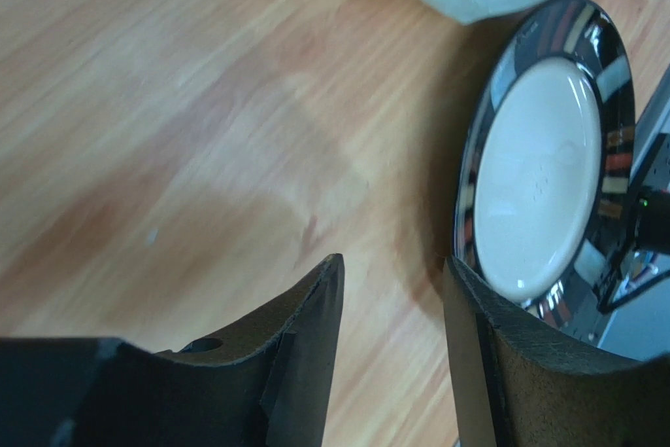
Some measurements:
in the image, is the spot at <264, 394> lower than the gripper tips yes
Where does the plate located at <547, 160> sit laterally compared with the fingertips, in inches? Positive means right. 4.4
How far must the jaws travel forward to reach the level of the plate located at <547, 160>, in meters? 0.151
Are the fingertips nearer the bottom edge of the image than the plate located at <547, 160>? yes
